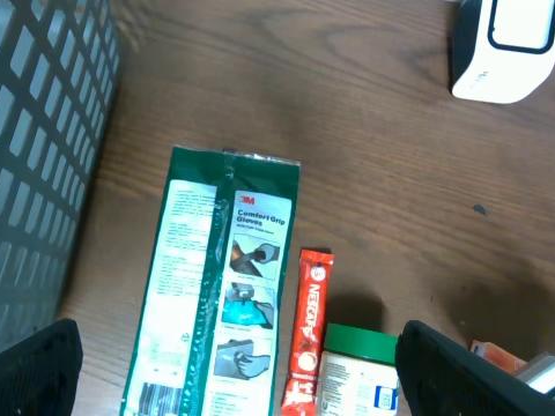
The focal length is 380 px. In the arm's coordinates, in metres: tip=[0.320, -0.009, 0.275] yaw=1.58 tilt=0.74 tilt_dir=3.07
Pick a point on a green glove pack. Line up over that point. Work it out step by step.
Green glove pack: pixel (223, 277)
Where the gripper would land: (211, 323)
Gap right in the picture ≈ 0.010 m
Gap up in the picture ≈ 0.043 m
Picture right, in the arm's axes = (cos(yaw), sin(yaw)) = (cos(1.58), sin(1.58)) = (-0.009, 1.000)
Picture up, in the arm's axes = (-sin(yaw), cos(yaw)) = (-1.000, -0.009)
Move = gap right × picture right + gap up × picture up = 0.010 × (-0.009, 1.000) + 0.043 × (-1.000, -0.009) = (-0.043, 0.010) m
Goal = tip + move = (0.320, -0.009) + (-0.043, 0.010) = (0.277, 0.001) m
Distance to move = √((-0.043)² + 0.010²) = 0.044 m
Lined up to begin with (within 0.02 m)? 0.044 ≥ 0.02, so no
